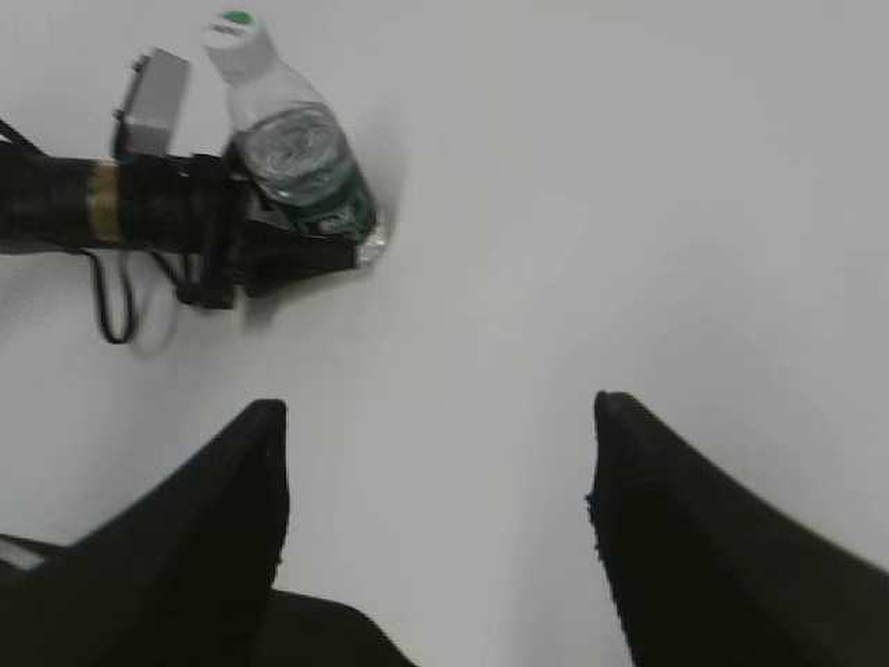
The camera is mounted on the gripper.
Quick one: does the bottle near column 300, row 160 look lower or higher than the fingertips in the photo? The bottle near column 300, row 160 is higher in the photo.
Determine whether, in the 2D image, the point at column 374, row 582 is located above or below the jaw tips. The point at column 374, row 582 appears below the jaw tips in the 2D image.
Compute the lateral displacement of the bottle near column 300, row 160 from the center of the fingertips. 7.2 cm to the left, approximately.
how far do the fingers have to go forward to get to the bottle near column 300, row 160 That'd be 27.9 cm.
